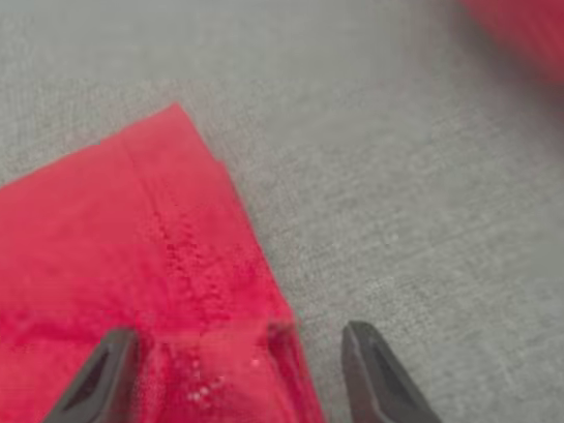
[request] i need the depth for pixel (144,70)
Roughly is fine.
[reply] 7 in
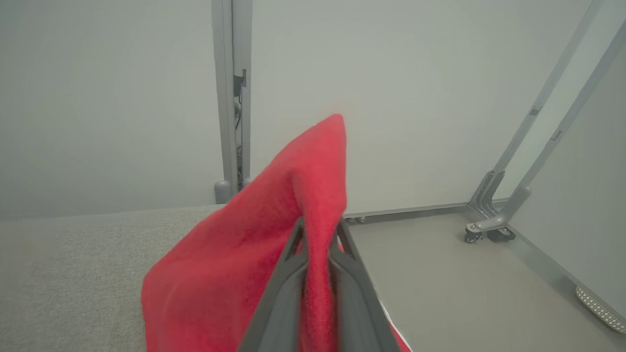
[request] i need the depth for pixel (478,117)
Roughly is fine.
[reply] 31 in
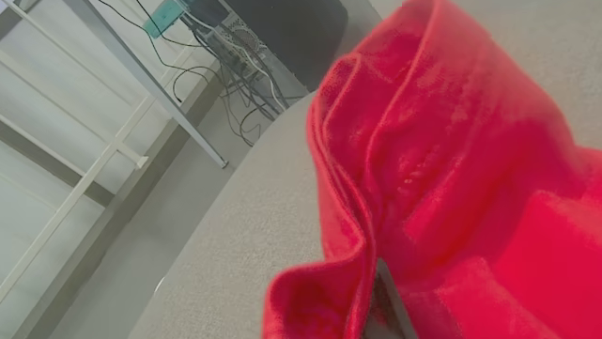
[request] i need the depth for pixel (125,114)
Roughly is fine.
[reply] 99 in
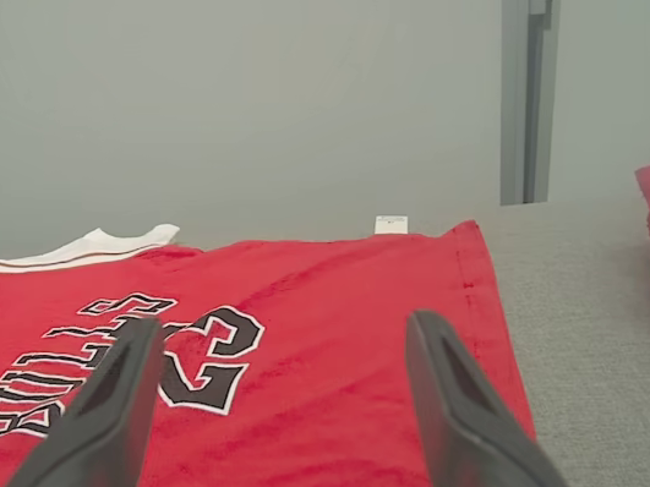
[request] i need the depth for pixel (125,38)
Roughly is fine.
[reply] 31 in
